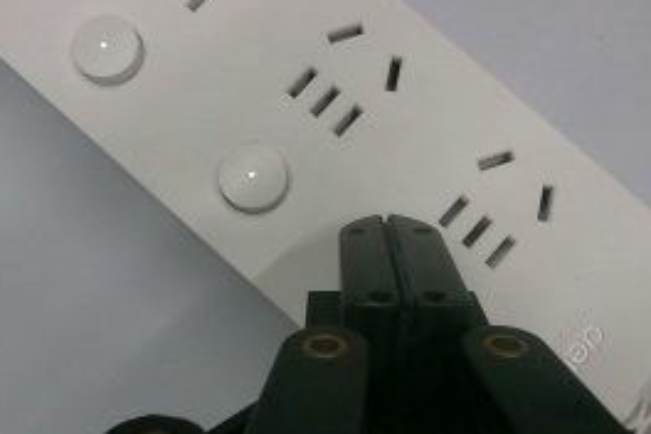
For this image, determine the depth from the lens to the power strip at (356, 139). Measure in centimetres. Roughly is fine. The depth is 11 cm.
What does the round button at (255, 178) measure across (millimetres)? Just about 14 mm.
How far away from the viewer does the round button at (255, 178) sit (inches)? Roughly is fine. Maybe 4 in.
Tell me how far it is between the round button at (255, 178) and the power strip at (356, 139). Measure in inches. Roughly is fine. Around 1 in, point to point.
